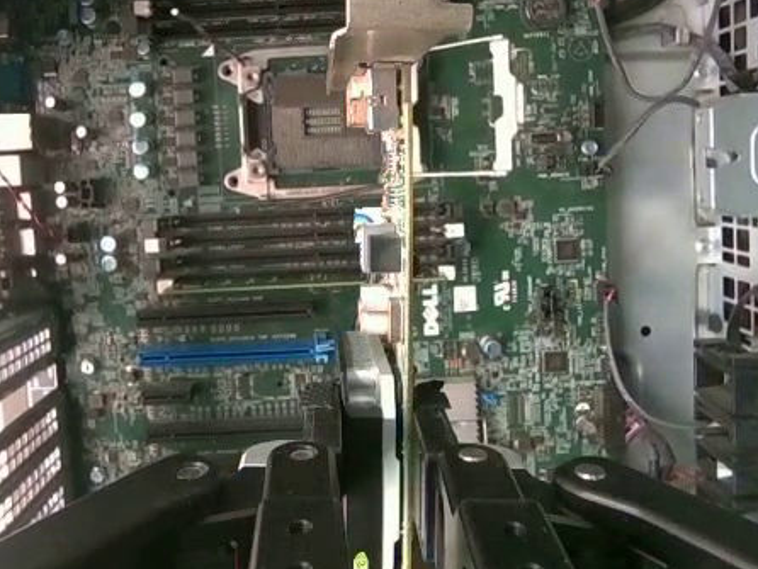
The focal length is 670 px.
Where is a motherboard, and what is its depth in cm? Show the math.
Position in the image: (225, 191)
Edge pixels: (47, 217), (604, 199)
Size in the image = sqrt((604 - 47)^2 + (217 - 199)^2) = 557 px
Real size: about 28.4 cm
Depth = focal length * real size / size in the image = 670 * 28.4 / 557 = 34.2 cm
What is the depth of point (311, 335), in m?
0.344
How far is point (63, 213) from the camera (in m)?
0.340
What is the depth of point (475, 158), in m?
0.340
